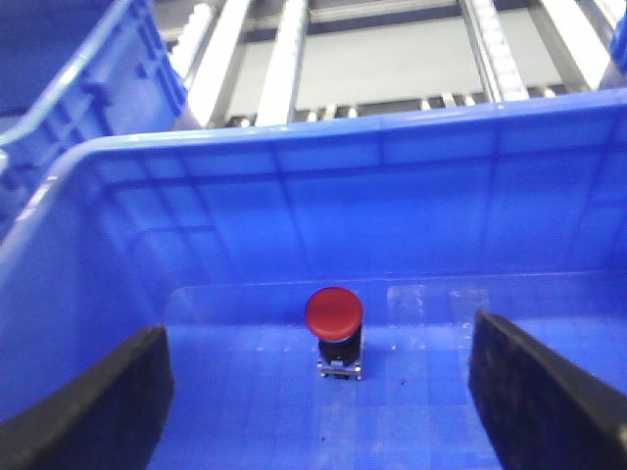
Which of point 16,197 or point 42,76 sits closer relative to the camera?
point 16,197

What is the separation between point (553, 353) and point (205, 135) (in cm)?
25.8

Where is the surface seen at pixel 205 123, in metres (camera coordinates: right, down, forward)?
(-0.136, -0.123, 0.585)

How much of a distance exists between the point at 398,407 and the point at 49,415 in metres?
0.288

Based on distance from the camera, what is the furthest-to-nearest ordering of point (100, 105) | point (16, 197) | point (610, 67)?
1. point (610, 67)
2. point (100, 105)
3. point (16, 197)

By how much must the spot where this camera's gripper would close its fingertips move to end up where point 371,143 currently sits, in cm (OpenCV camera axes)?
(3.3, -8.2, 17.8)

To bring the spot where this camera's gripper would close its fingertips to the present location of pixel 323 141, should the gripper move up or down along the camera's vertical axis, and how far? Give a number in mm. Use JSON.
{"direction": "up", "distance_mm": 84}

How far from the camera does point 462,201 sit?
0.327m

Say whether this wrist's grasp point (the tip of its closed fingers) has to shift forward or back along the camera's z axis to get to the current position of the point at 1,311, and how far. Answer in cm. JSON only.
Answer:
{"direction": "forward", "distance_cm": 13.3}

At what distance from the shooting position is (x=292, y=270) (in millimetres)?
399

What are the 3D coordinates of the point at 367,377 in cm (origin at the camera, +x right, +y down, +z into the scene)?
(3.7, 11.0, 34.8)

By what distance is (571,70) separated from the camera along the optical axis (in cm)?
54.8

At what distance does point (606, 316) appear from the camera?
34.8 cm

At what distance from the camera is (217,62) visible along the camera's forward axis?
690mm

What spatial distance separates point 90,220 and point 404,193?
8.37 inches

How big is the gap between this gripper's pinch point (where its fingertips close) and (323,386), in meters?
0.247

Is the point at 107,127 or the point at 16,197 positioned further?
the point at 107,127

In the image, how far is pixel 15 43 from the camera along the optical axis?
0.618 meters

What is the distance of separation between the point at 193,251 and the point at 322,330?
14.4 centimetres

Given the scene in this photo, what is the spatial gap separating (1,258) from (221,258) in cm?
16.1

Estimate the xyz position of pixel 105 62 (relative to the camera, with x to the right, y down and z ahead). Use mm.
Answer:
(-194, -149, 443)

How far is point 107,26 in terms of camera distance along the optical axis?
453 mm

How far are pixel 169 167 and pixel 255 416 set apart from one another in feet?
0.604

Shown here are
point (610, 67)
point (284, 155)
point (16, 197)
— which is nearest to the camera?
point (284, 155)

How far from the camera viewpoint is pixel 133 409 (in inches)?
3.76

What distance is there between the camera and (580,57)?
53.7 cm
